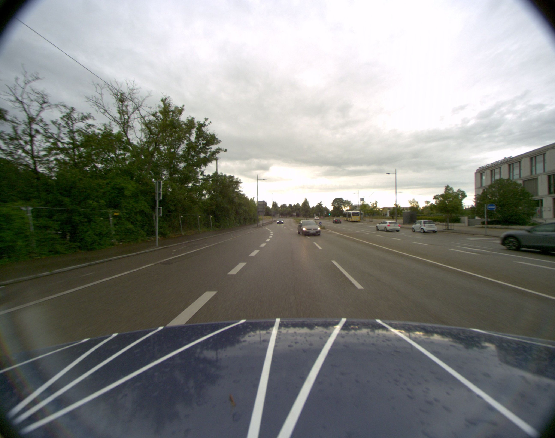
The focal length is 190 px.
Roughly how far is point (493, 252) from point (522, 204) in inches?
995

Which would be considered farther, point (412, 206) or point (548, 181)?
point (412, 206)

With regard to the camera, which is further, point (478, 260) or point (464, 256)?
point (464, 256)

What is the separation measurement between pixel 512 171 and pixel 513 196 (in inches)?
901

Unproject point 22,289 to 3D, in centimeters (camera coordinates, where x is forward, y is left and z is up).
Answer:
(497, 653, -173)

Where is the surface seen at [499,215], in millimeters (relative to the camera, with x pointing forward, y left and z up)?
(26887, -30422, 818)

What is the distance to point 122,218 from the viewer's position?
1178 centimetres

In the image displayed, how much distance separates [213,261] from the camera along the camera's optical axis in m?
8.15

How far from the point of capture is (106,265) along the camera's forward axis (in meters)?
7.39

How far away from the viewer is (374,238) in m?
15.3

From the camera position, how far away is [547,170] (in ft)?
109

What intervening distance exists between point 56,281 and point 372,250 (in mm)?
11789

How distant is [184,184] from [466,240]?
25979 mm

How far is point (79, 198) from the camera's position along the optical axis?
1013 centimetres

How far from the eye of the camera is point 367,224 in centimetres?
4489

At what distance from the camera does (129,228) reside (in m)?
11.9

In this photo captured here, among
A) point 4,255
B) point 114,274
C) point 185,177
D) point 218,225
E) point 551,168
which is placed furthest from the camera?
point 551,168

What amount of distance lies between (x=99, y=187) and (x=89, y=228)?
219 centimetres

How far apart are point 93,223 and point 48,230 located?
5.05ft

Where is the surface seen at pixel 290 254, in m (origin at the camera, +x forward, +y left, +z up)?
(9.18, -0.57, -1.58)

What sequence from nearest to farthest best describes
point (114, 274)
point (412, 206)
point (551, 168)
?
point (114, 274)
point (551, 168)
point (412, 206)

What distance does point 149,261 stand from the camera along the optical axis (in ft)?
27.1

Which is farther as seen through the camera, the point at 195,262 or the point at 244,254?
the point at 244,254
